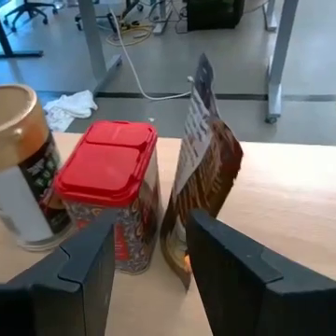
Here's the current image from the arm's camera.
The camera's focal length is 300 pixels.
Input: Please check if the fingers are aligned to the tan-lidded jar near (28,191) within 4.6 centimeters. True or false?
Output: False
Input: Please estimate how far the red tin near (133,228) lies ahead of the gripper tips along its pointing axis. A rough figure will do. Reply in plain English.
Output: To be level with the red tin near (133,228), the gripper must still advance 5 centimeters.
Input: Hey, is the hand aimed at the brown packet near (201,163) to within about 1.4 centimeters? True or false?
Output: False
Input: vertical offset, wrist-cam image, gripper line to the red tin near (133,228)
A rough figure will do. Reply in plain English.
Output: Looking through the wrist camera, the vertical separation between the gripper's forward line and the red tin near (133,228) is 4 centimeters down.
Input: What is the remaining forward travel for the fingers to reach the brown packet near (201,163)? A rough figure will do. Reply in plain English.
Output: Counting only the direction the gripper points, the brown packet near (201,163) is ahead of the jaw tips by 5 centimeters.
